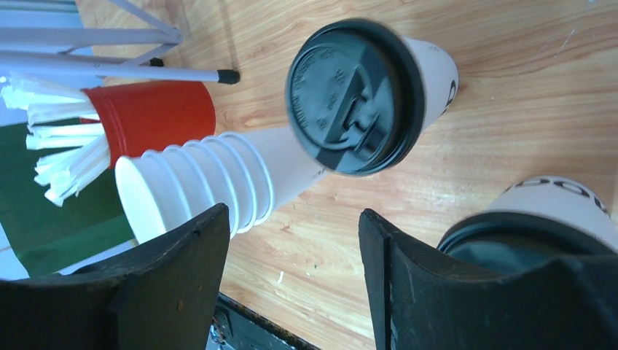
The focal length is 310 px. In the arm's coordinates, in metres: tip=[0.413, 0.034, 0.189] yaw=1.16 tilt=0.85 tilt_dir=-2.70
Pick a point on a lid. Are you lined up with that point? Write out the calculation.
Lid: pixel (350, 120)
Where the gripper would land if lowered straight down: (429, 141)
Error right in the picture ≈ -0.003 m
Error up in the picture ≈ 0.036 m
Picture right, in the arm's axes = (cos(yaw), sin(yaw)) = (cos(1.16), sin(1.16)) = (0.399, 0.917)
Picture up, in the arm's axes = (-sin(yaw), cos(yaw)) = (-0.917, 0.399)
Move = error right * picture right + error up * picture up = -0.003 * (0.399, 0.917) + 0.036 * (-0.917, 0.399) = (-0.034, 0.012) m
Target = tip + move = (0.413, 0.034) + (-0.034, 0.012) = (0.379, 0.046) m
Distance to move = sqrt((-0.034)^2 + 0.012^2) = 0.036 m
Lined up (within 0.02 m)? 0.036 >= 0.02, so no
